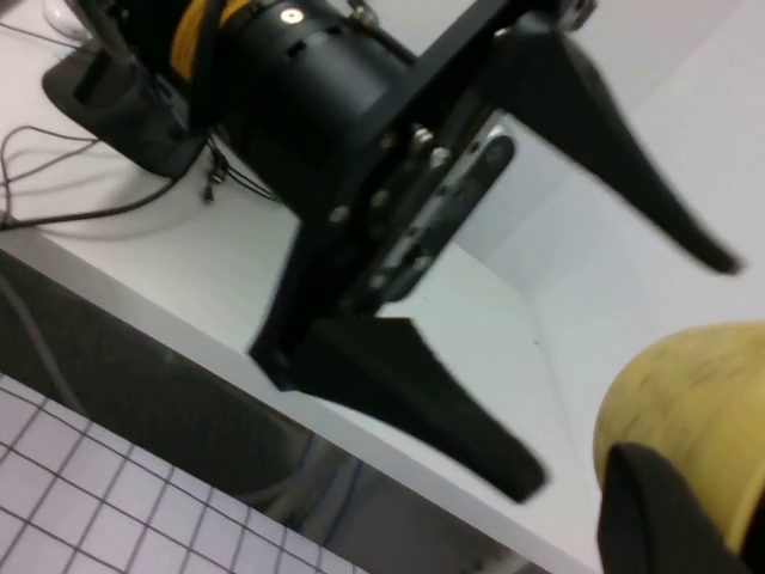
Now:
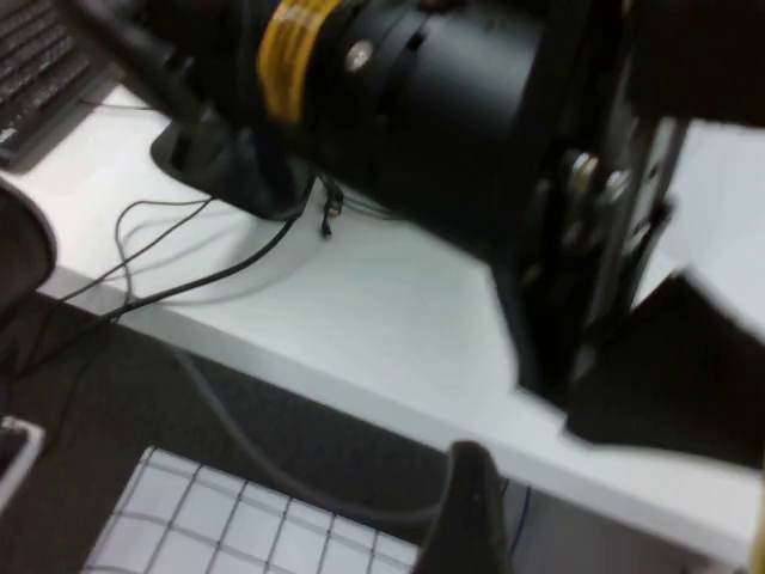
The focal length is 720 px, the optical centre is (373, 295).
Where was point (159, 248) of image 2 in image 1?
[41, 176]
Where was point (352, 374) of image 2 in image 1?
[216, 331]
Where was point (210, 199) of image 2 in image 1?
[97, 139]
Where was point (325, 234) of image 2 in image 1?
[207, 199]
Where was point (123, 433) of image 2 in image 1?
out of view
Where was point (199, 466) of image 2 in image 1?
[45, 399]
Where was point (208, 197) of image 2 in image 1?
[95, 138]
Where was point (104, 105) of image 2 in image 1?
[6, 26]
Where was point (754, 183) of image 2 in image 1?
[588, 233]
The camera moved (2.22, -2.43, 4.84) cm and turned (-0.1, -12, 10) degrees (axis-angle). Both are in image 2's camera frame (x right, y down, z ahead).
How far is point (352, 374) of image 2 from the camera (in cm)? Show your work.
In image 1: (216, 331)
Lens distortion: small
Corrected for the turn = (216, 331) rotated by (0.1, 12, -10) degrees = (377, 342)
Shift in y = 342 - 374 = -32 px
Pixels from centre = 342 - 295 = 47 px
Depth = (focal length * move down - pixels from centre * move ahead) / shift = (720 * (-2.43) - 47 * 4.84) / (-32) = (-1749.6 - 227.48) / (-32) = -1977.08 / (-32) = 61.8 cm
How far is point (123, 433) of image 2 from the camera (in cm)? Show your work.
In image 1: out of view, so can't triangulate
Estimated depth ~ 157.5 cm
